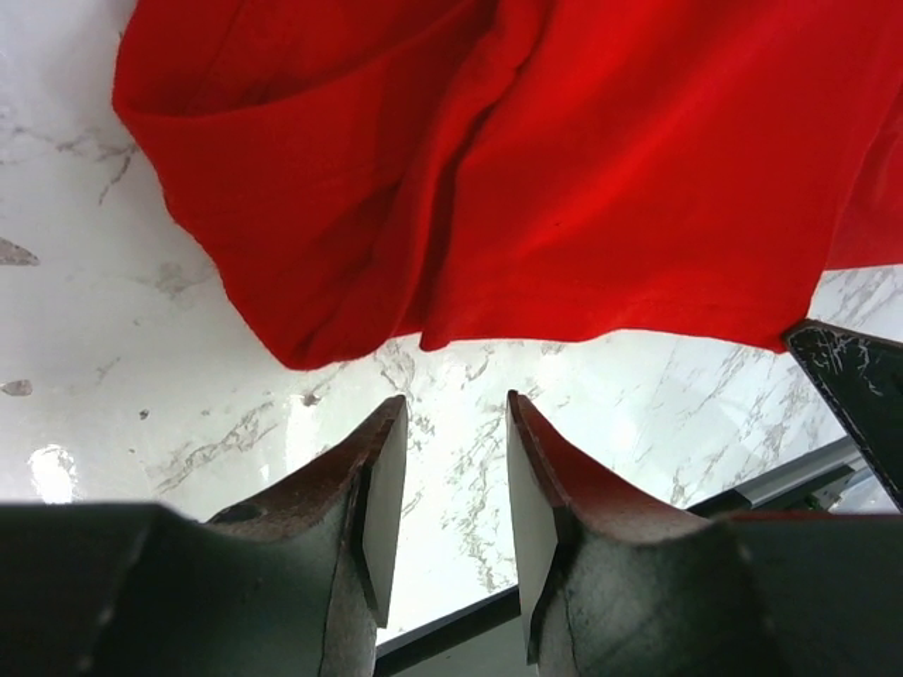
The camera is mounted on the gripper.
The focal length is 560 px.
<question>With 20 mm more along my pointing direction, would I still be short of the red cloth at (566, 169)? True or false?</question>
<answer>True</answer>
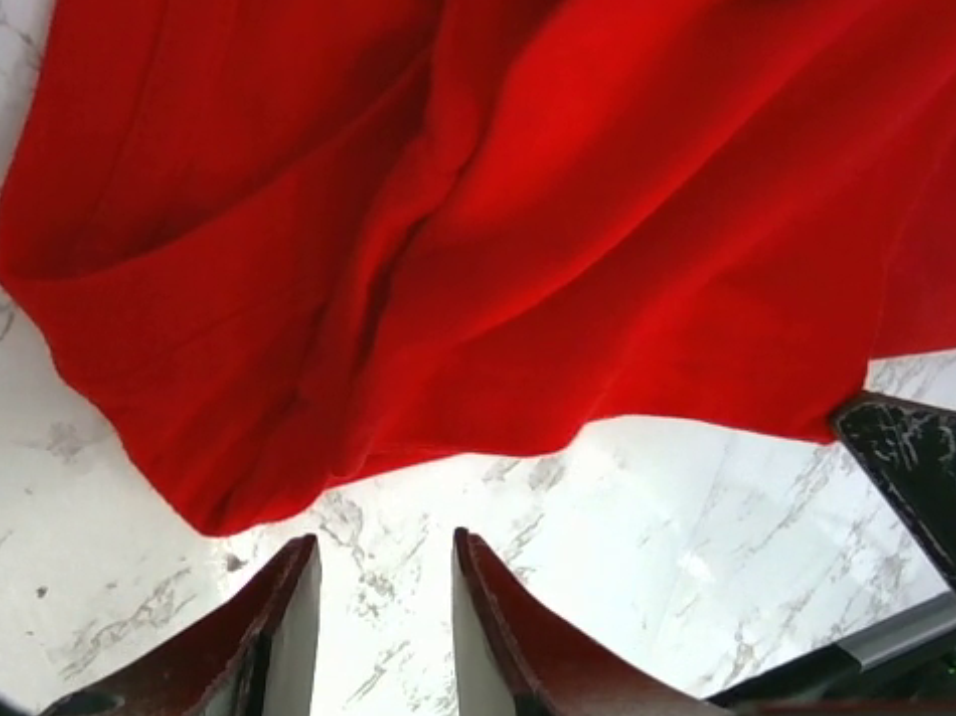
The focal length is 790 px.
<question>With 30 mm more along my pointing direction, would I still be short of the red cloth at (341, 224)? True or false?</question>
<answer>True</answer>
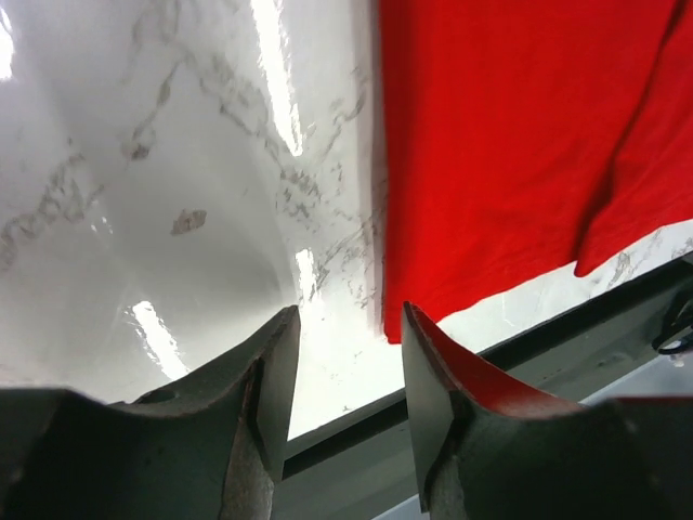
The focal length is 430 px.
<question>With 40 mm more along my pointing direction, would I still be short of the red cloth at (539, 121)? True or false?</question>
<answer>True</answer>
